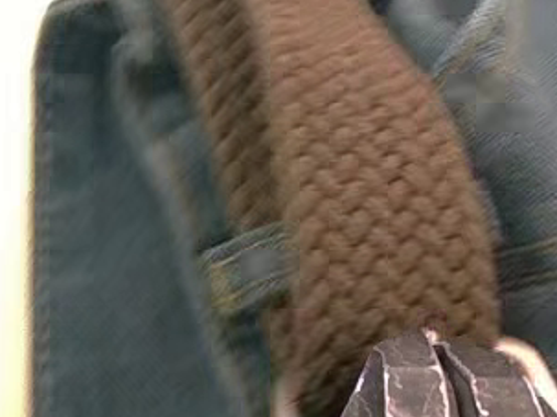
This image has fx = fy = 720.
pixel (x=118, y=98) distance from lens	168 millimetres
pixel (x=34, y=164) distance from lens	162 millimetres
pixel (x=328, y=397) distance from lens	102 millimetres
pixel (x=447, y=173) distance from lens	114 millimetres
